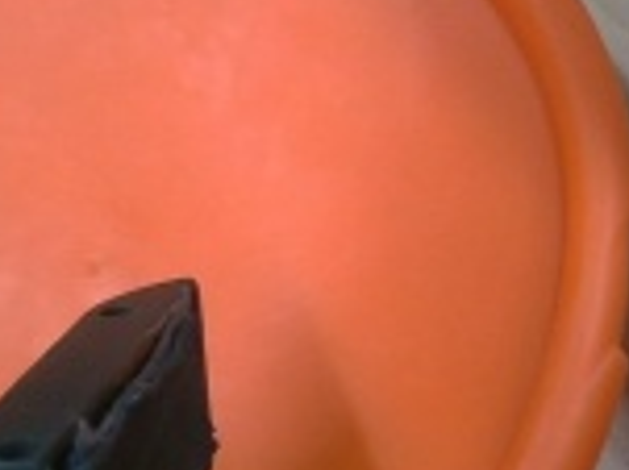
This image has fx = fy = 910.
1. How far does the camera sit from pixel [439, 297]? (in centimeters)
10.4 cm or so.
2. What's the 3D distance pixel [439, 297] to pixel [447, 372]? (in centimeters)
Roughly 0.9 cm.
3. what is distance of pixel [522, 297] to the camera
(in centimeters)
Depth: 9.9 cm.
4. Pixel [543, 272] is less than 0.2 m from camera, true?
Yes.
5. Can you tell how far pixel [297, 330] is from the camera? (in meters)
It's roughly 0.108 m from the lens.
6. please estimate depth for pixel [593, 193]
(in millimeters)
Its depth is about 97 mm.
